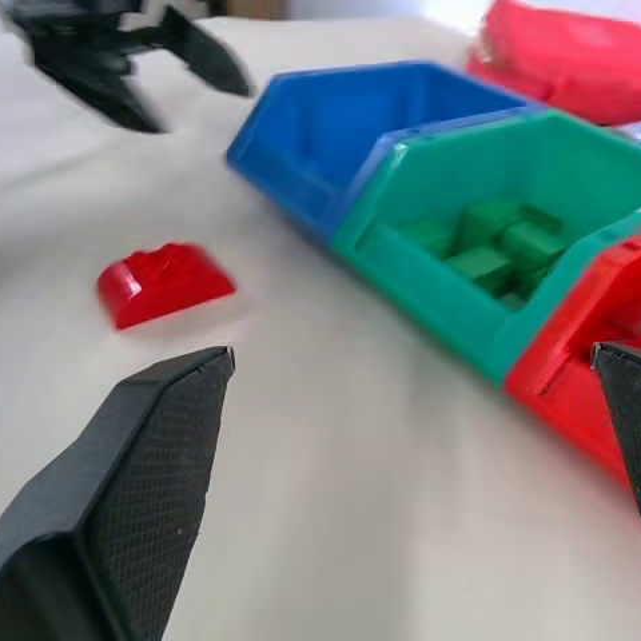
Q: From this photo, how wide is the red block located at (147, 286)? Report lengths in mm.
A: 32 millimeters
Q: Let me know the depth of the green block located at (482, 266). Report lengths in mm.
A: 265 millimeters
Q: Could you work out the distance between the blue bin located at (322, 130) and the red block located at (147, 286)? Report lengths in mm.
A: 174 millimeters
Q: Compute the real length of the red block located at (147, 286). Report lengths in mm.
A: 55 millimeters
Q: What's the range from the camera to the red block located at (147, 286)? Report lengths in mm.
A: 247 millimeters
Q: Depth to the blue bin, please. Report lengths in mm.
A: 360 millimeters
